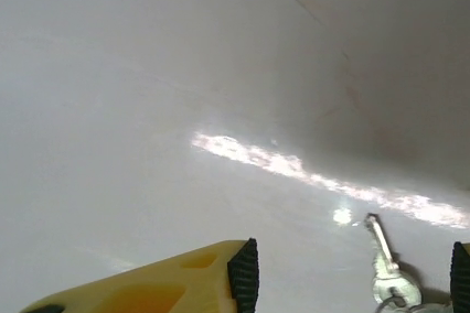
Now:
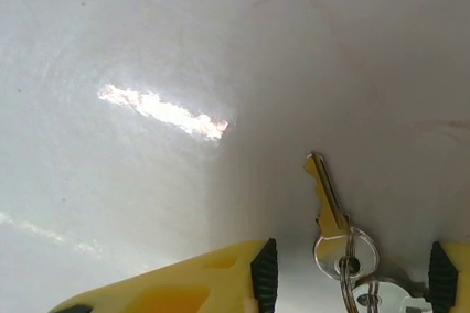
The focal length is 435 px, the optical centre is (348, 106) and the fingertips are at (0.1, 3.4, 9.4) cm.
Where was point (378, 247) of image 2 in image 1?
[420, 284]
